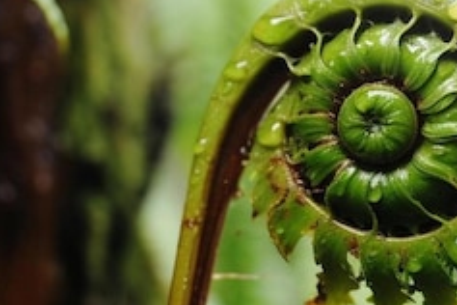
**Question:** What's the camera depth reading for the reddish brown stem at (191, 300) (cm)?
**Answer:** 28.5

**Question:** how far between the koru spiral at (365, 182) and the spot at (353, 228)
[cm]
**Answer:** 0.9

**Question:** Give the 3D distance separating the spot at (436, 91) and the green spiral center at (378, 124). [cm]
**Answer:** 1.1

